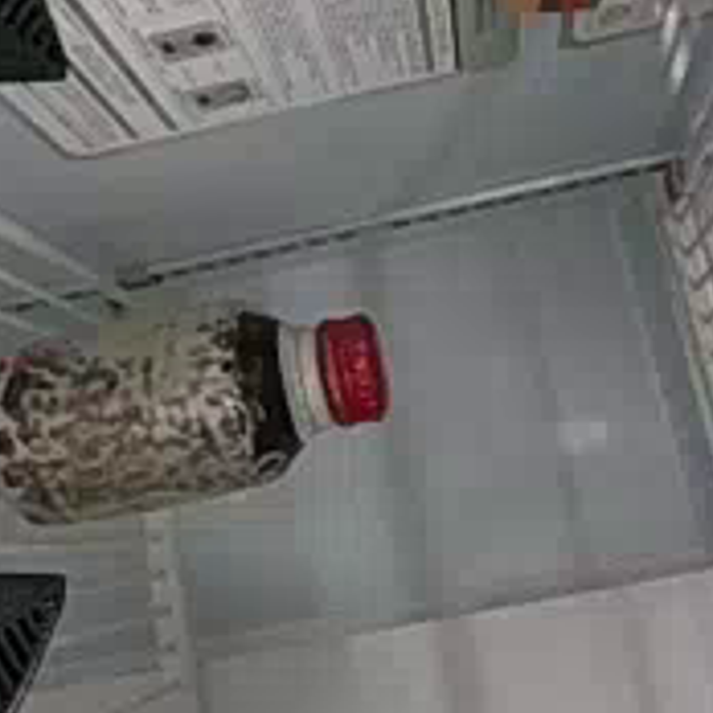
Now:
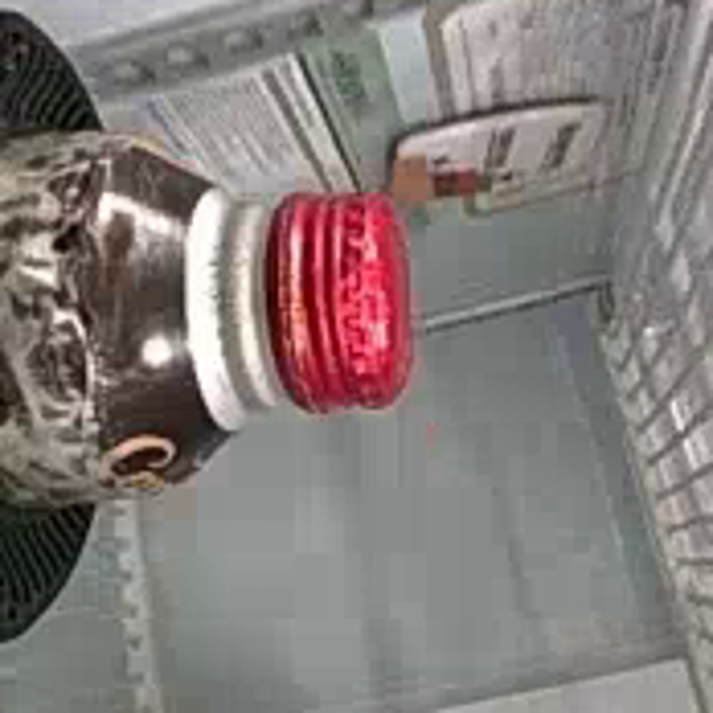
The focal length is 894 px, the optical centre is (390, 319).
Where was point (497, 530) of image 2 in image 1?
[545, 425]
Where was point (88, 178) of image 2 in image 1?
moved
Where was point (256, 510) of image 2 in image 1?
hidden
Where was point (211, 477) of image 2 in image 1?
hidden
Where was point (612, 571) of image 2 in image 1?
[668, 470]
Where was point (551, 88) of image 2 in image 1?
out of view
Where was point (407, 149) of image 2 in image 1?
out of view
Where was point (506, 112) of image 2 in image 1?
out of view
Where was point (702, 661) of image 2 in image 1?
out of view
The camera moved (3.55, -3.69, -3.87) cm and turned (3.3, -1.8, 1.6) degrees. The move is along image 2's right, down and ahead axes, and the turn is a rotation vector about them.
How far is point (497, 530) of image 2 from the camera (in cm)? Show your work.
Same point in image 1: (545, 425)
Lens distortion: small
With the camera's turn undone = (545, 425) rotated by (-3.3, 1.8, -1.6) degrees = (579, 474)
Disparity in x = 579 - 497 = 82 px
Pixels from centre = 579 - 390 = 189 px
Depth = (focal length · move right - pixels from centre · move ahead) / disparity = (894 · 3.55 - 189 · (-3.87)) / 82 = (3173.7 - (-731.43)) / 82 = 3905.13 / 82 = 47.6 cm
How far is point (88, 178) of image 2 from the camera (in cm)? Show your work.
Same point in image 1: it moved, so can't triangulate
Depth by eye ≈ 13.3 cm
